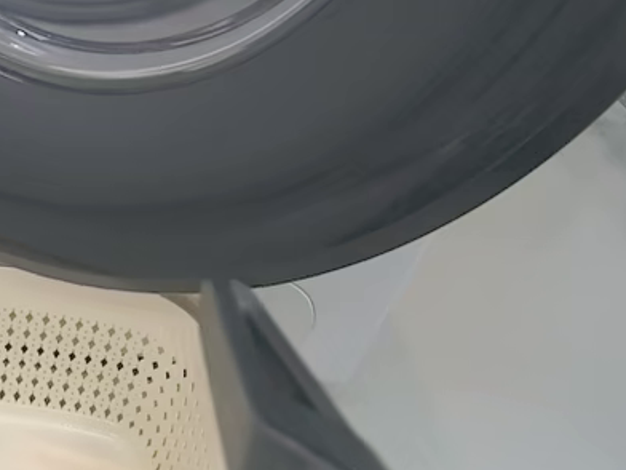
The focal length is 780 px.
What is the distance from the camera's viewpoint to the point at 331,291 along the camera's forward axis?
61.1 cm

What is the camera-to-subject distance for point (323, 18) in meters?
0.417

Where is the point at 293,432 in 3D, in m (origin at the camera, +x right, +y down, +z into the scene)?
(-0.002, 0.019, 0.079)

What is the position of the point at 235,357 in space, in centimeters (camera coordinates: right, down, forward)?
(-0.9, 1.4, 9.0)

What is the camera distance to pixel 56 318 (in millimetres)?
538

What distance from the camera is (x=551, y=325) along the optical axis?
0.917 m

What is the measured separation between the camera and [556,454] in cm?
76.7

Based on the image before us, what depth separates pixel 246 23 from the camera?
0.426 m

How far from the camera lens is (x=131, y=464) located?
0.575m

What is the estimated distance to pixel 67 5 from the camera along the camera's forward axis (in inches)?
17.24

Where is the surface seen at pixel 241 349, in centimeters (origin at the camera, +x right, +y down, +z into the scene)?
(-0.8, 1.3, 9.0)

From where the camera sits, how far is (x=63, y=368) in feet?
1.843
